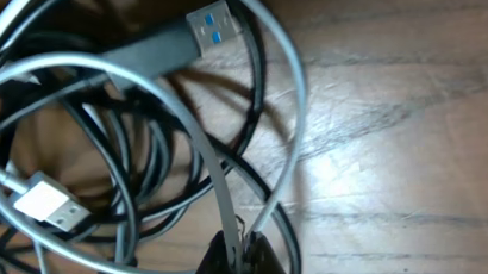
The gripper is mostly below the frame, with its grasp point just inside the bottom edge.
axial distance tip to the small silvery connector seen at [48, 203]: 2.0 inches.
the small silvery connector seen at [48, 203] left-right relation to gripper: Left.
